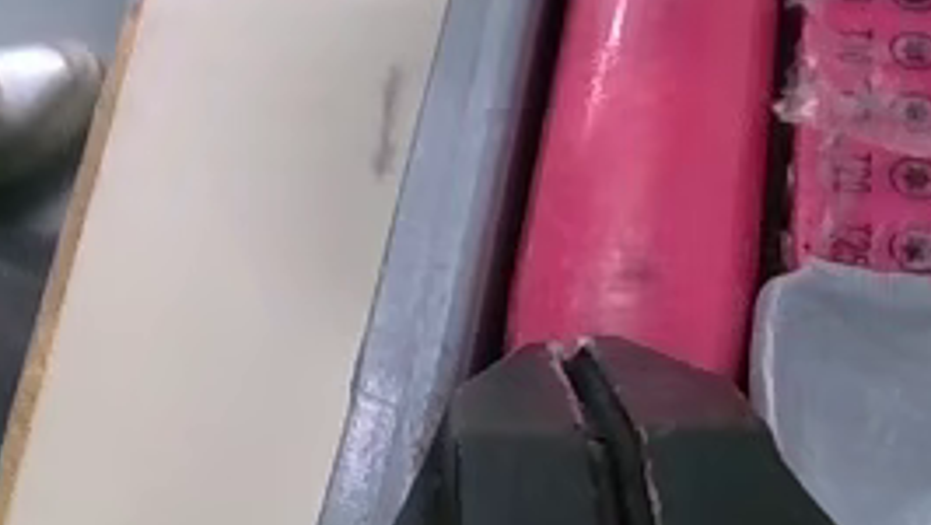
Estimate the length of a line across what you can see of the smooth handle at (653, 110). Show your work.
Physical size ≈ 1.9 cm
Endpoints: (551, 92), (772, 132)
Apparent size = √((772 - 551)² + (132 - 92)²) = 225 px
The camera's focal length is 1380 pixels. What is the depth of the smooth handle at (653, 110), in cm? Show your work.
Depth = focal length · physical size / apparent size = 1380 · 1.9 / 225 = 11.7 cm
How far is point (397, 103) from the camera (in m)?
0.134
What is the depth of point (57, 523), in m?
0.113
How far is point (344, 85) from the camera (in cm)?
13.6
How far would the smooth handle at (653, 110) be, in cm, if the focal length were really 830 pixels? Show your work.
Depth = focal length · physical size / apparent size = 830 · 1.9 / 225 = 7.0 cm
